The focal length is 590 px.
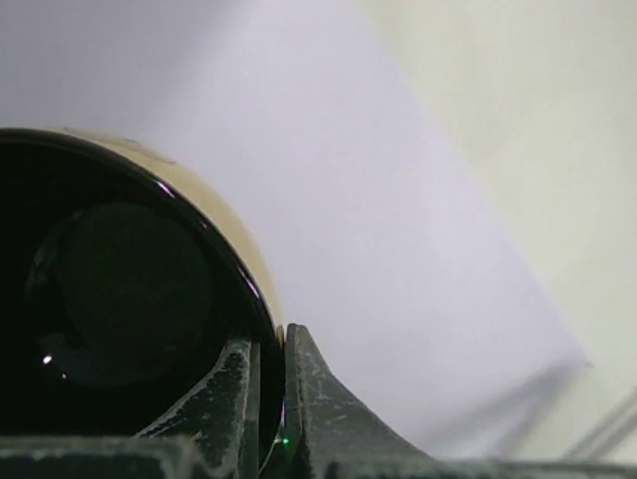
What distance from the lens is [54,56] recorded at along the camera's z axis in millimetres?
781

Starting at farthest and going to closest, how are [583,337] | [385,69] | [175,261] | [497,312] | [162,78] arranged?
[583,337] → [497,312] → [385,69] → [162,78] → [175,261]

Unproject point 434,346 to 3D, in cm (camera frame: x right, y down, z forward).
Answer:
(18.0, 16.8, 92.1)

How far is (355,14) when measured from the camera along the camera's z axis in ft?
2.915

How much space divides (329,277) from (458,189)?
0.256m

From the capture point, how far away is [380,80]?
902mm

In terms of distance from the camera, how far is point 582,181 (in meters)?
1.039

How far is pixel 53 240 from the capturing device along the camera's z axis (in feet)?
0.586

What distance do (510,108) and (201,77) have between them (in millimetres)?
513

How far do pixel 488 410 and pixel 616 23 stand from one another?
0.702 m

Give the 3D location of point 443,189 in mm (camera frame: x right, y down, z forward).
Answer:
(194, -78, 935)

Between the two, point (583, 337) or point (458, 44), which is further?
point (583, 337)

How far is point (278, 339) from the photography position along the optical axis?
13.0 cm

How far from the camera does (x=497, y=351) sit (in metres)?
0.966

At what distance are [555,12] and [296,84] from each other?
1.590ft

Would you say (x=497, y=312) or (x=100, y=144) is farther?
(x=497, y=312)

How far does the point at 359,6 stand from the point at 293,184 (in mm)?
291

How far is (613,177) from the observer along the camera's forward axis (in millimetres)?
1056

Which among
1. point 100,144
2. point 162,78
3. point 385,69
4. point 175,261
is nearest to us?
point 100,144

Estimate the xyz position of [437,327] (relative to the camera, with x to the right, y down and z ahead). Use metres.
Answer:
(0.185, 0.138, 0.925)

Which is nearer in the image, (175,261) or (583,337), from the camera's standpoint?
(175,261)

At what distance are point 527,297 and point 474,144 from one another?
0.876ft

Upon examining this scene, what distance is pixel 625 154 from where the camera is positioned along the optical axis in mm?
1061
